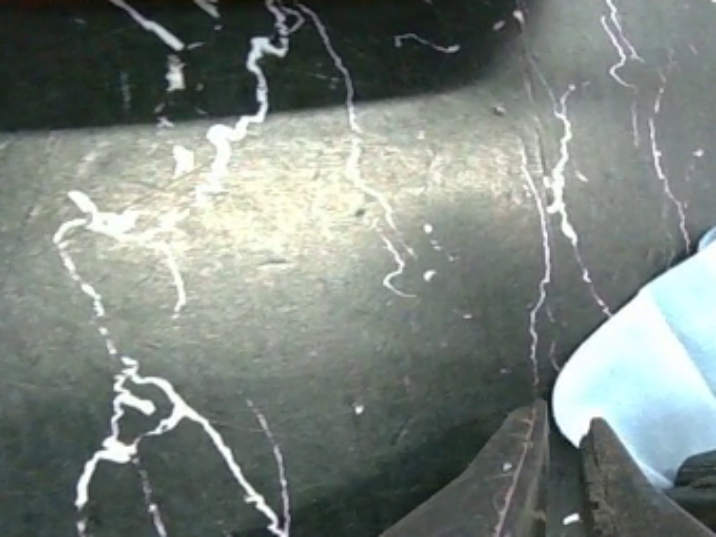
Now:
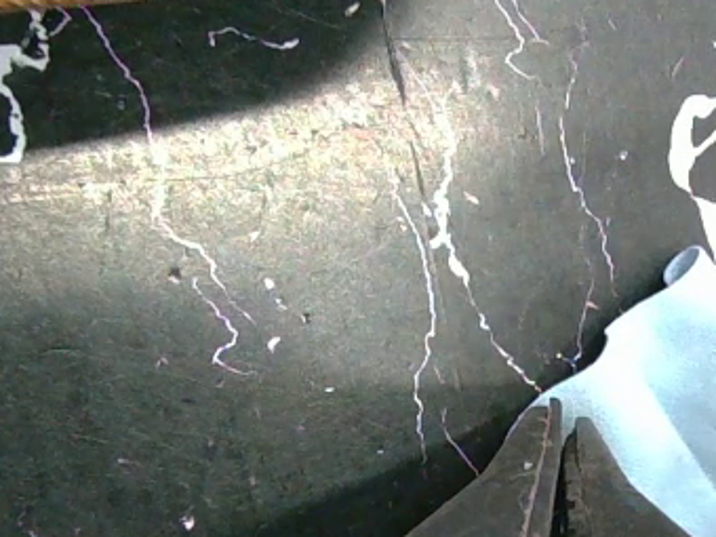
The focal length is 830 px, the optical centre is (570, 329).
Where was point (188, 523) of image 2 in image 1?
[358, 408]
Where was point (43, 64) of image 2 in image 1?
[282, 52]
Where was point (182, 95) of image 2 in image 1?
[374, 81]
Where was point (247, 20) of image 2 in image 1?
[423, 29]
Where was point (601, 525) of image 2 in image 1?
on the gripper
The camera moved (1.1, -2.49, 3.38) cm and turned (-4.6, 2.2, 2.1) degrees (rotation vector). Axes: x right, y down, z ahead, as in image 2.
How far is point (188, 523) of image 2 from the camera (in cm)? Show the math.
Same point in image 1: (358, 408)
Lens distortion: small
With the camera's turn undone = (358, 408) rotated by (4.6, -2.2, -2.1) degrees = (327, 350)
Disparity in y = 350 − 523 = -173 px
Pixels from centre = 350 − 329 = 21 px
Depth = (focal length × move down − pixels from centre × move ahead) / disparity = (830 × (-2.49) − 21 × 3.38) / (-173) = (-2066.7 − 70.98) / (-173) = -2137.68 / (-173) = 12.4 cm
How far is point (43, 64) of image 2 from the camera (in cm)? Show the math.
Same point in image 1: (282, 52)
Lens distortion: too large to triangulate
Estimated depth ≈ 11.2 cm
